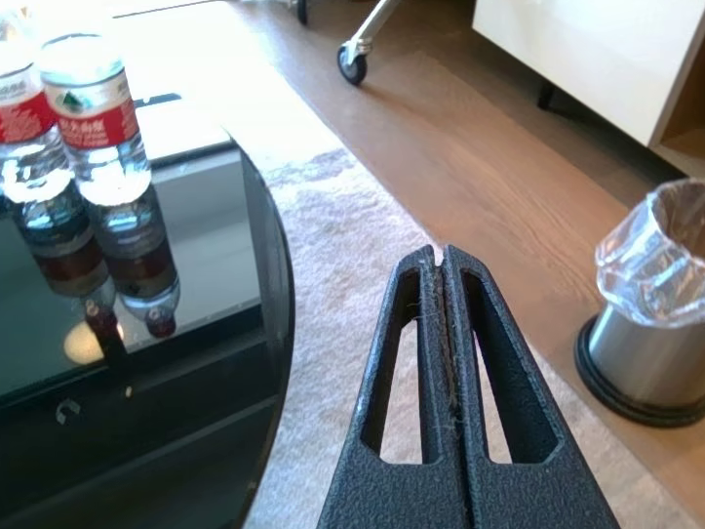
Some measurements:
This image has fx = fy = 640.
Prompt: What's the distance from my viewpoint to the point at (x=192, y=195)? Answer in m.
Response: approximately 0.587 m

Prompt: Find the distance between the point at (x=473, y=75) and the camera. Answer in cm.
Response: approximately 171.5 cm

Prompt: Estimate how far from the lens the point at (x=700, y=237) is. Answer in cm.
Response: approximately 91.3 cm

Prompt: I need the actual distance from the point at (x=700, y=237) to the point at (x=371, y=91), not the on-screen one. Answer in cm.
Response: approximately 94.3 cm

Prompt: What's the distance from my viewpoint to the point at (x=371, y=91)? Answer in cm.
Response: approximately 163.4 cm

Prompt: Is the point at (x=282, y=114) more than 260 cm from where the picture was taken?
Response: nope

